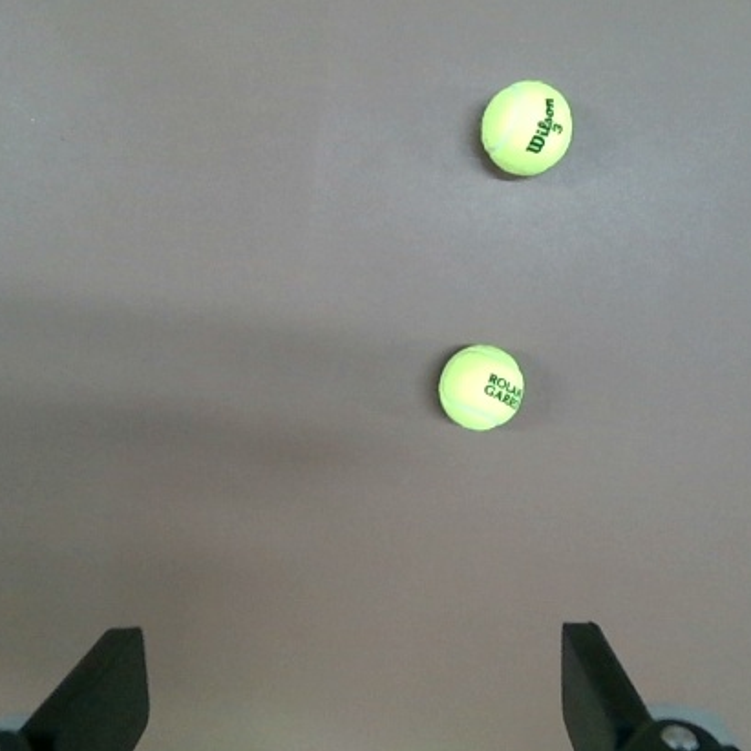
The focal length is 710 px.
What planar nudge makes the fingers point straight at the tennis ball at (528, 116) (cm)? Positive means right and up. +10.7, +20.9
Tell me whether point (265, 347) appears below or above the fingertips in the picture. above
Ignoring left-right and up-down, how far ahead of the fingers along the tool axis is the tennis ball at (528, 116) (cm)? 37.4
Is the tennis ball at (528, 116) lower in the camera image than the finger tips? no
